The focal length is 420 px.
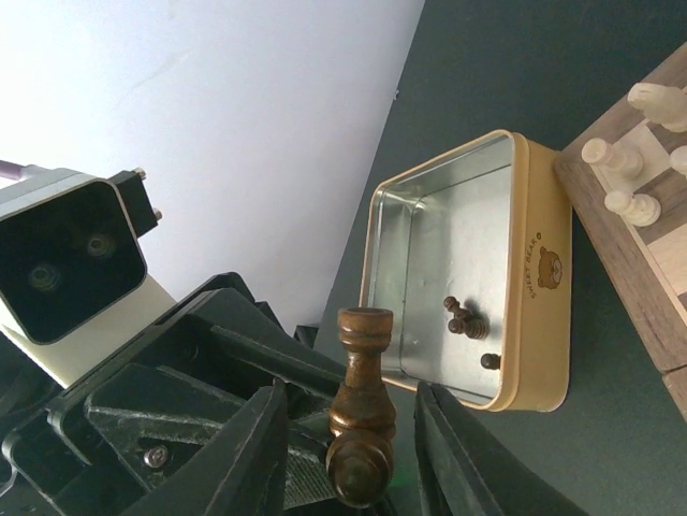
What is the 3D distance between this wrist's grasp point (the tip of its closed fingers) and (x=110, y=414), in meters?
0.074

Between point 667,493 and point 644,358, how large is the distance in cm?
6.6

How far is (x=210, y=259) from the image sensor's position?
0.619m

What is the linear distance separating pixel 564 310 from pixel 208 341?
0.222 metres

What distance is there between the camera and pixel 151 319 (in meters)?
0.165

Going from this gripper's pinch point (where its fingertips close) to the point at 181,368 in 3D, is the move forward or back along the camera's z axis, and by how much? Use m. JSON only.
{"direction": "forward", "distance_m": 0.055}

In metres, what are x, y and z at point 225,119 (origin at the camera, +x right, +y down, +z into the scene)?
(-0.150, -0.185, 0.557)

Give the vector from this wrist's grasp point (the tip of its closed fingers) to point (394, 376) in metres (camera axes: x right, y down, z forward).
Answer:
(0.048, 0.075, 0.291)

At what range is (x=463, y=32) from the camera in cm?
42.9

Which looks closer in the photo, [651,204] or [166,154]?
[651,204]

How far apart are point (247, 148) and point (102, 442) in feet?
1.635

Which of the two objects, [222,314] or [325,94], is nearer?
[222,314]

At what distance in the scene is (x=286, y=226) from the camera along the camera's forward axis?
0.636m

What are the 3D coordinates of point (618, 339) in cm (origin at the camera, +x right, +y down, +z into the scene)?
(16.2, 4.6, 24.0)

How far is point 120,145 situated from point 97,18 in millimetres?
141

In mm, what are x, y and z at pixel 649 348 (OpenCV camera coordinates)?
(152, 44, 202)

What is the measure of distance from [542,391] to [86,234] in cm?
25.2

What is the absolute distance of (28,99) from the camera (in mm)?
482

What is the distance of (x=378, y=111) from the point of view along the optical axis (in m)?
0.618

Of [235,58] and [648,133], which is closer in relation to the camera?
[648,133]

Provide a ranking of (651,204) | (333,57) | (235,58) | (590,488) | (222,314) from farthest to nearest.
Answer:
(333,57) → (235,58) → (590,488) → (651,204) → (222,314)

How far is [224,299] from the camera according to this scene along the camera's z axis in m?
0.159

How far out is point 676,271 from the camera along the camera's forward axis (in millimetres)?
198

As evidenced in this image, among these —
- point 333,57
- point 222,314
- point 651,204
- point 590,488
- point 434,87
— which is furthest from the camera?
point 333,57

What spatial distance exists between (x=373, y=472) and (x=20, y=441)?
110 mm

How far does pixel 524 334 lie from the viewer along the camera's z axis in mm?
249

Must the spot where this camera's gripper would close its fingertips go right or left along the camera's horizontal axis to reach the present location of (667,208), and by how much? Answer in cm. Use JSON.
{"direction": "right", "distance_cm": 16.0}
